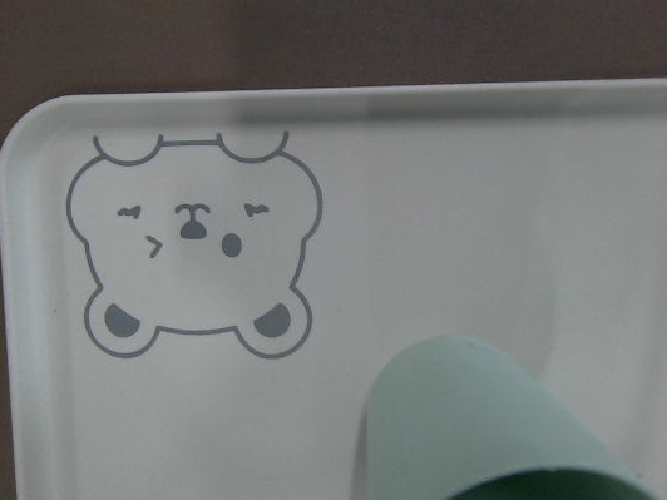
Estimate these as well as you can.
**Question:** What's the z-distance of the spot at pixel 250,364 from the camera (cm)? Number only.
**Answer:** 23.4

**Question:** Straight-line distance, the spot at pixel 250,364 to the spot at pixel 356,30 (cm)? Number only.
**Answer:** 13.7

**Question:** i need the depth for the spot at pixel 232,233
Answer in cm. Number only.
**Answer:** 22.9

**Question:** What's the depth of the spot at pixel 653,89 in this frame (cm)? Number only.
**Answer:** 21.1

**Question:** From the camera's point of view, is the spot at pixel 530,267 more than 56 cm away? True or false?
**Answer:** False.

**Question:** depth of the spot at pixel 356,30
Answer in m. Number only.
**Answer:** 0.222

